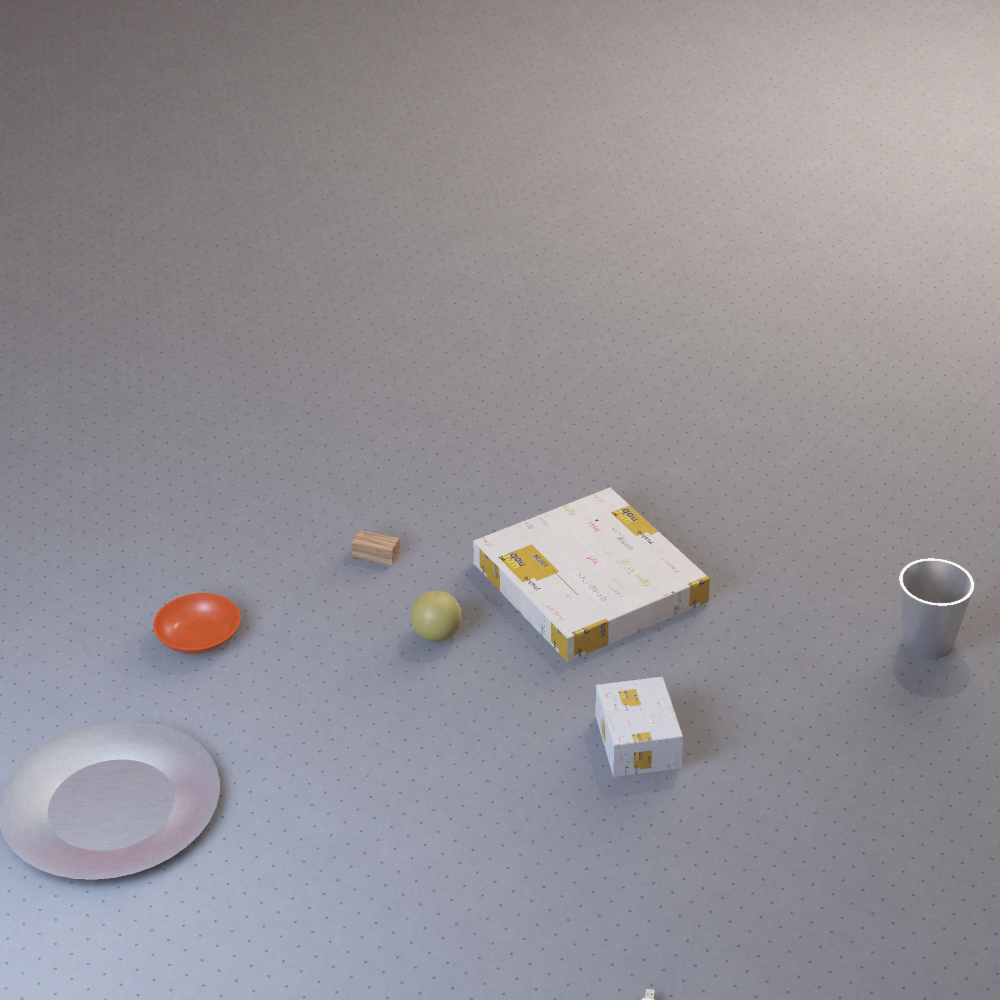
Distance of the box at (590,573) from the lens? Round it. 2.3 meters
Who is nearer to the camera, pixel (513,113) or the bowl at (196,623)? The bowl at (196,623)
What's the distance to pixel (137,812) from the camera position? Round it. 2.1 meters
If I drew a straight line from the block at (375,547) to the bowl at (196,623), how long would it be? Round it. 0.2 meters
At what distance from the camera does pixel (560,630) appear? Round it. 2.3 meters
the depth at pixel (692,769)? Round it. 2.1 meters
